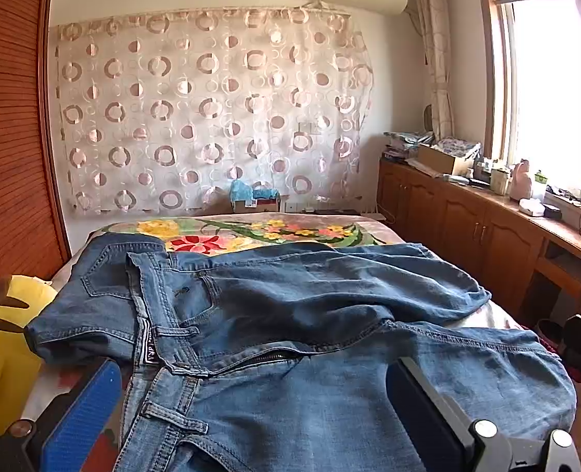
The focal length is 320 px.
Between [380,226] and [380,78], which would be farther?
[380,78]

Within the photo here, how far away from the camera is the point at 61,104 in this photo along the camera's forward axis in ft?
5.387

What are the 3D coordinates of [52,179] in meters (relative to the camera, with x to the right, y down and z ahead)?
(-0.973, -0.268, 1.052)

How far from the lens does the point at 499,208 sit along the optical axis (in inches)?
53.82

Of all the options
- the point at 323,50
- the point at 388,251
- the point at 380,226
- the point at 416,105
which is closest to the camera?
the point at 388,251

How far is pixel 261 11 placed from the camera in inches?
70.71

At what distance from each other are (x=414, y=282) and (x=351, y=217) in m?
1.325

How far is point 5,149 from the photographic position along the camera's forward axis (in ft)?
2.290

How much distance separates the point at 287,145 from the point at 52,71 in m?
1.776

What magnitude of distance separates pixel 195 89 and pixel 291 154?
0.803m

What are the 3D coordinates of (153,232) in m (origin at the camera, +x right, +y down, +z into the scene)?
(-0.616, -0.026, 1.353)

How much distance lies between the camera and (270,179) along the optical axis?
2.243 m

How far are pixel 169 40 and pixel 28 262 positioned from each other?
165.4 centimetres

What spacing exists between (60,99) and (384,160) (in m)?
2.375

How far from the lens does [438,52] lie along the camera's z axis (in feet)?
6.008

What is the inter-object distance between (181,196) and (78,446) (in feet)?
7.219

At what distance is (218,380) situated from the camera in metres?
0.276

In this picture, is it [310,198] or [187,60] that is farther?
[310,198]

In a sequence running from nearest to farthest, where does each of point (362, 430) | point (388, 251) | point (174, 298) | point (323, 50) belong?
point (362, 430) → point (174, 298) → point (388, 251) → point (323, 50)

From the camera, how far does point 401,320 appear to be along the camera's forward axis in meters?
0.378

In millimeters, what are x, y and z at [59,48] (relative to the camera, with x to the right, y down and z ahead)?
(-1496, -1364, 1479)

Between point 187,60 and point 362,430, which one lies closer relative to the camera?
point 362,430

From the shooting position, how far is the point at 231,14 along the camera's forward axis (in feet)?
5.764
